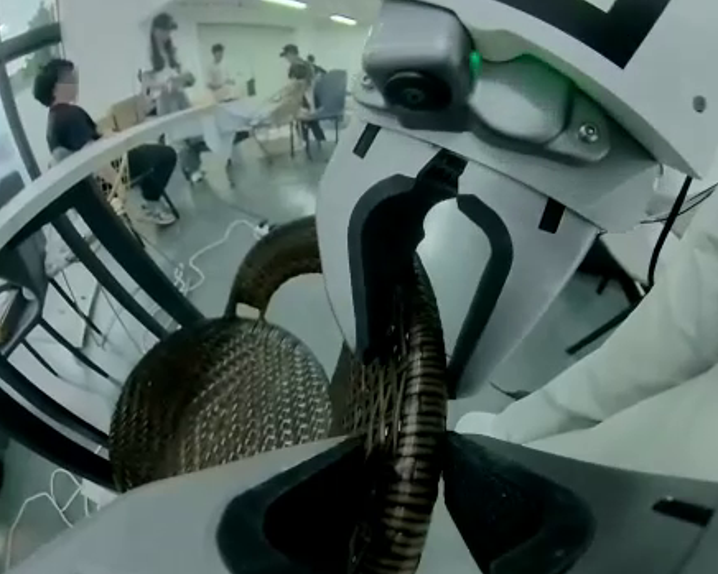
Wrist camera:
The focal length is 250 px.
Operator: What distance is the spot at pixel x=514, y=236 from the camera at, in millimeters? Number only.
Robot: 84
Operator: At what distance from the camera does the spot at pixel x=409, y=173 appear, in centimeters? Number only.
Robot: 10
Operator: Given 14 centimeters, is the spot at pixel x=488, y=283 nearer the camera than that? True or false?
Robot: true
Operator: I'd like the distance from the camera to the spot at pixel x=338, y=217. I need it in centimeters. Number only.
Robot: 12
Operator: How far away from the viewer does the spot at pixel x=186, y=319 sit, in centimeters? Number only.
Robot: 57
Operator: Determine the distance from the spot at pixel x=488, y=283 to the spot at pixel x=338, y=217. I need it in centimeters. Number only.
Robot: 8
